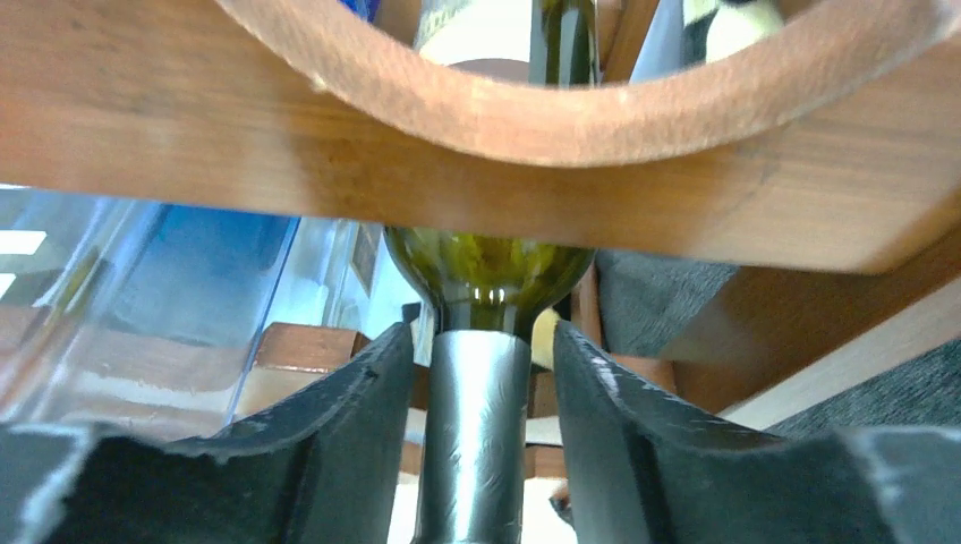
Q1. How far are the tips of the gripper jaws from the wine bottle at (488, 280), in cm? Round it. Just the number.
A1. 4

